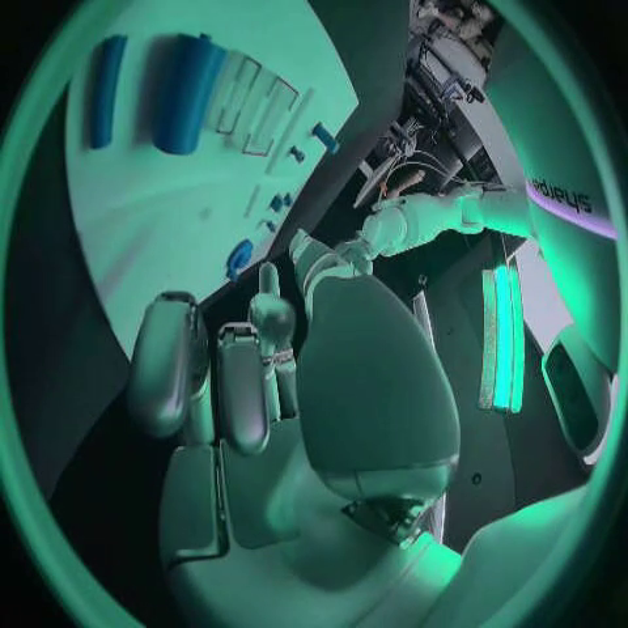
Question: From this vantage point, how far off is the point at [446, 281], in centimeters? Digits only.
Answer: 245.9

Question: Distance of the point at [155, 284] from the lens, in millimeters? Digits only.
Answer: 165

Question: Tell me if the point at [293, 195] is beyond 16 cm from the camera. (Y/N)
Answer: Y

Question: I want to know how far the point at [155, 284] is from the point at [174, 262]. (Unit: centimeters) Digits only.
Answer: 3.3

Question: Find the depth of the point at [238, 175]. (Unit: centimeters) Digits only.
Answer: 17.6

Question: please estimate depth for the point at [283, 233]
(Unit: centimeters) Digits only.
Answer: 49.2

